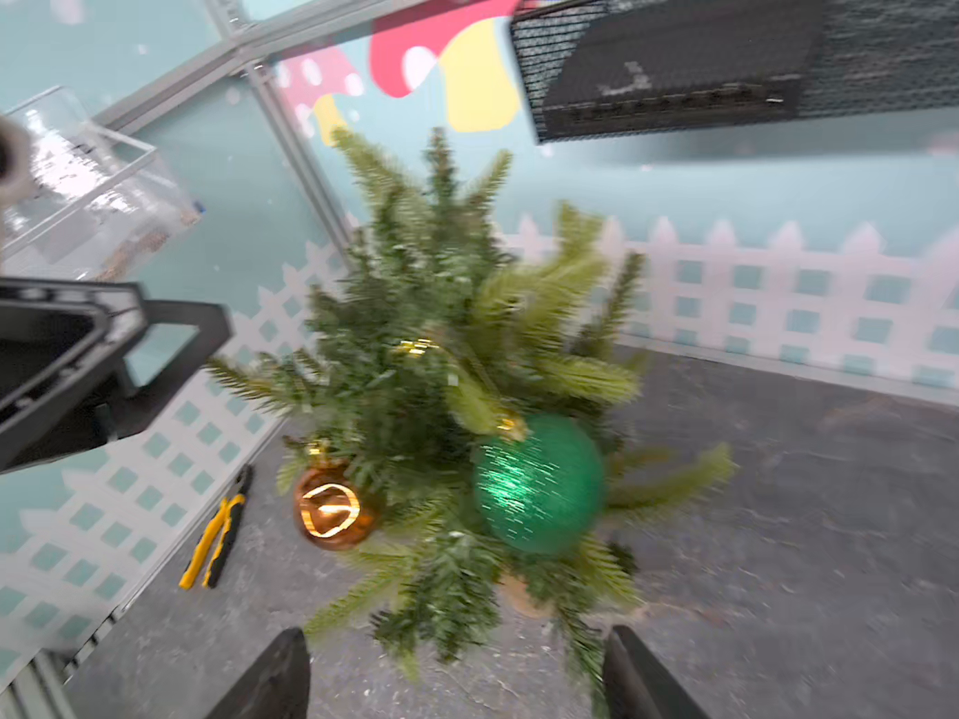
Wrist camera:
[request] fingertips to the glittery green ball, forward component along the approach axis only (centimeters)? Roughly is fine. Reply in plain English.
[reply] To be level with the glittery green ball, the gripper must still advance 9 cm.
[request] Looking at this frame, should the TCP go left to align with the glittery green ball? Write 1 for yes and 0 for no.
[reply] 0
